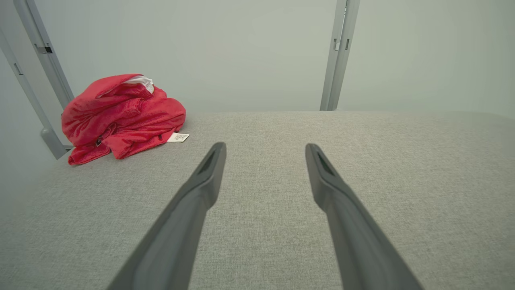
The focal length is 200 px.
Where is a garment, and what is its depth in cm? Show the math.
Location: (122, 118)
Endpoints: (116, 76), (130, 155)
Size in pixels = √((130 - 116)² + (155 - 76)²) = 80 px
Real size ≈ 12.5 cm
Depth = focal length · real size / size in pixels = 200 · 12.5 / 80 = 31.2 cm
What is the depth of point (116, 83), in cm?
28.8
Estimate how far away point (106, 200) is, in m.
0.240
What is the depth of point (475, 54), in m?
0.680
